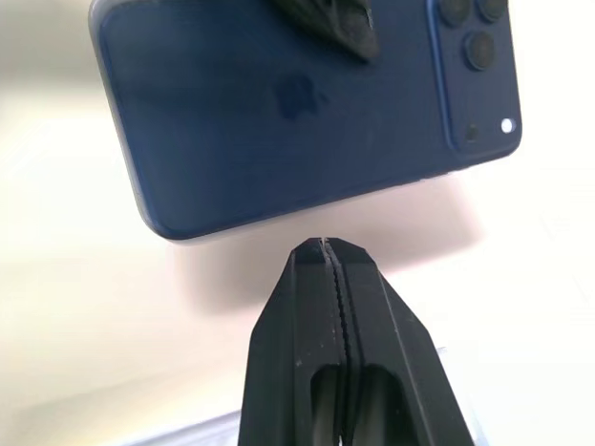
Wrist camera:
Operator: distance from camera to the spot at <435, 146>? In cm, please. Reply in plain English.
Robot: Seen from the camera, the spot at <435, 146> lies at a depth of 12.7 centimetres.
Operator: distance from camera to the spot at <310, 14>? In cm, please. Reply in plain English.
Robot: Seen from the camera, the spot at <310, 14> lies at a depth of 10.6 centimetres.
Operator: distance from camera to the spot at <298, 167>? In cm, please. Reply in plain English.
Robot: Seen from the camera, the spot at <298, 167> lies at a depth of 10.6 centimetres.
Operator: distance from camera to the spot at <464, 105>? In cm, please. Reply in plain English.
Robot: Seen from the camera, the spot at <464, 105> lies at a depth of 13.4 centimetres.
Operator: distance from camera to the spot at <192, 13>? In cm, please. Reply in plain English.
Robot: Seen from the camera, the spot at <192, 13> lies at a depth of 9.8 centimetres.
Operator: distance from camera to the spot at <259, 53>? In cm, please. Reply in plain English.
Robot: Seen from the camera, the spot at <259, 53> lies at a depth of 10.3 centimetres.
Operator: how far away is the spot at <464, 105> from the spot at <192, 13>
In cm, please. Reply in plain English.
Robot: In the real scene, the spot at <192, 13> and the spot at <464, 105> are separated by 9.5 centimetres, point to point.
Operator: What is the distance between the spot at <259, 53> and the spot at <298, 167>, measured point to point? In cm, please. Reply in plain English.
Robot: The spot at <259, 53> and the spot at <298, 167> sit about 3.3 centimetres from each other.
